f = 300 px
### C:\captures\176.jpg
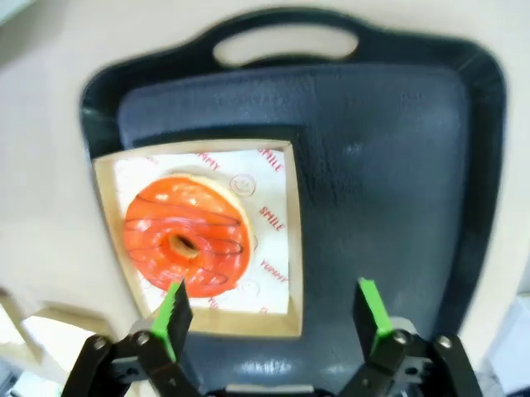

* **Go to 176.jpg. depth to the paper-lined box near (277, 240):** 21.0 cm
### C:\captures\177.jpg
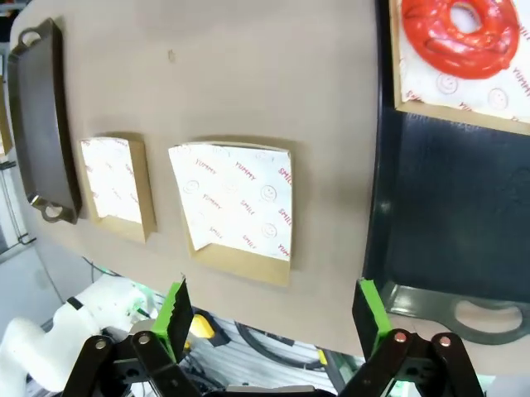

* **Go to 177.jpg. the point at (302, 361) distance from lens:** 59.5 cm
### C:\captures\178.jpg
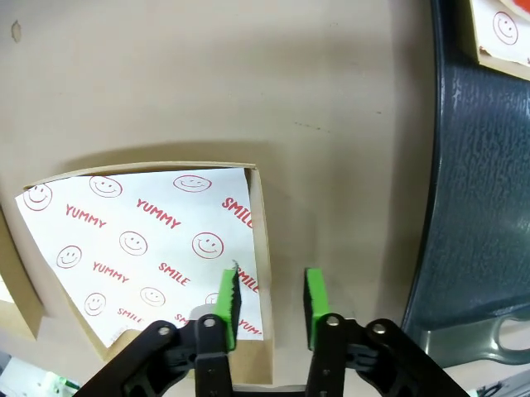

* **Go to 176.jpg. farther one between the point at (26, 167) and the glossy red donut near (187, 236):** the point at (26, 167)
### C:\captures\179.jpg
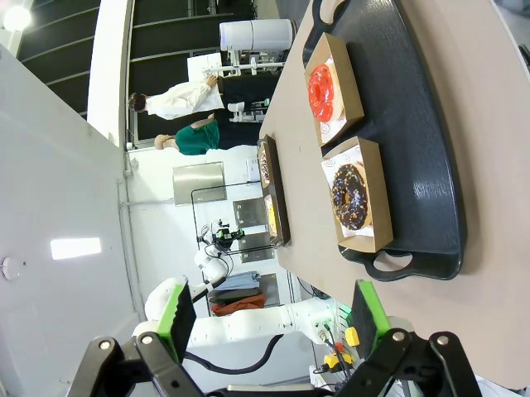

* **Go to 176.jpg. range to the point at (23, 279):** 28.9 cm
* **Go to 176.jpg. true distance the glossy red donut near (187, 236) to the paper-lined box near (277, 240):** 6.4 cm
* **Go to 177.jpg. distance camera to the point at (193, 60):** 28.4 cm
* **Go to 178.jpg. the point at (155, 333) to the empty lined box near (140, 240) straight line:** 7.6 cm
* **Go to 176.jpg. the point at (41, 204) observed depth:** 23.4 cm
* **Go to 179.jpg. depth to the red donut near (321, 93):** 42.8 cm
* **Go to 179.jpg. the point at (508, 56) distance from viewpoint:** 15.0 cm
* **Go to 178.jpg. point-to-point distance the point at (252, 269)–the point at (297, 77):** 10.1 cm
